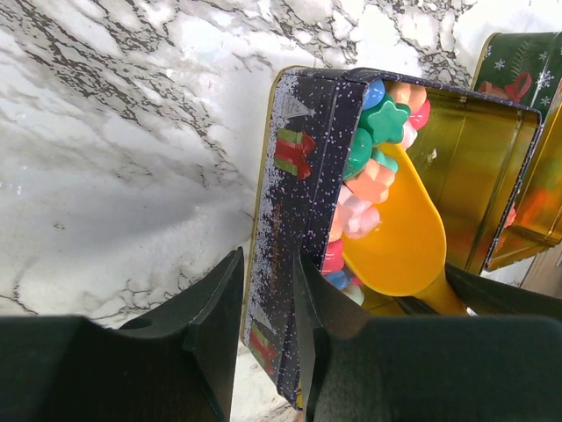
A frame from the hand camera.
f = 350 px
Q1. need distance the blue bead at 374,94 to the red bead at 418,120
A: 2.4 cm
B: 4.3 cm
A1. B

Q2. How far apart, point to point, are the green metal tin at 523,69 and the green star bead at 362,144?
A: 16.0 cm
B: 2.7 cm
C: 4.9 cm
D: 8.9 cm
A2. A

